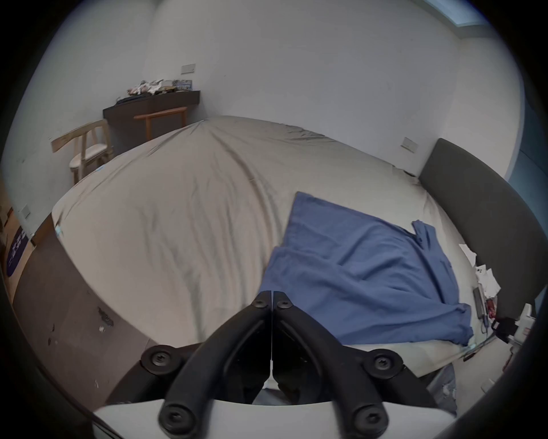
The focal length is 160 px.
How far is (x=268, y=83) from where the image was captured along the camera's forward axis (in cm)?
102.5

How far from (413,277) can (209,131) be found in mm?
1100

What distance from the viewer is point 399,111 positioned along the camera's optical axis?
0.882 metres

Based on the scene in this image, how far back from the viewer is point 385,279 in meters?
0.289

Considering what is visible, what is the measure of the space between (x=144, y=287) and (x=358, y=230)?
0.480m

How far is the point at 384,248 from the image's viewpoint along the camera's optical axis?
1.188 feet

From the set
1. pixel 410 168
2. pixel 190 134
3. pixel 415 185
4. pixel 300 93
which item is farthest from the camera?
pixel 410 168

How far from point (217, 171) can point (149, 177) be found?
0.735ft

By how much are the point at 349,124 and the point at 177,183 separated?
1329 millimetres

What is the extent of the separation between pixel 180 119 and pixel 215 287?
1.419 m

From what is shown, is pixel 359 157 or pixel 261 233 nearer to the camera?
pixel 261 233

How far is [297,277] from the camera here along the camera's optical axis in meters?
0.268

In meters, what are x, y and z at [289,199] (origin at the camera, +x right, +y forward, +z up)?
(0.041, 0.432, 0.056)

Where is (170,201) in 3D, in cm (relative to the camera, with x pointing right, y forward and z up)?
(-25.3, 34.3, 4.7)

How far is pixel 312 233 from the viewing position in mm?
353

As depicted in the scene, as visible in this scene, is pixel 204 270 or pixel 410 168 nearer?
pixel 204 270

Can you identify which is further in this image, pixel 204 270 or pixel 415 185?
pixel 415 185

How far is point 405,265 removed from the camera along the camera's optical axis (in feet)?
1.076

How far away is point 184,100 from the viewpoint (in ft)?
3.337

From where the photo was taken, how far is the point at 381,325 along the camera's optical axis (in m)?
0.213

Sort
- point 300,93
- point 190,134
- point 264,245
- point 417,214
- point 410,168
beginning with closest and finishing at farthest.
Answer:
1. point 264,245
2. point 417,214
3. point 190,134
4. point 300,93
5. point 410,168

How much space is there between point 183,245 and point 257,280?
0.493 ft

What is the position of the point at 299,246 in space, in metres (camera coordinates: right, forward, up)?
(0.050, 0.319, -0.052)
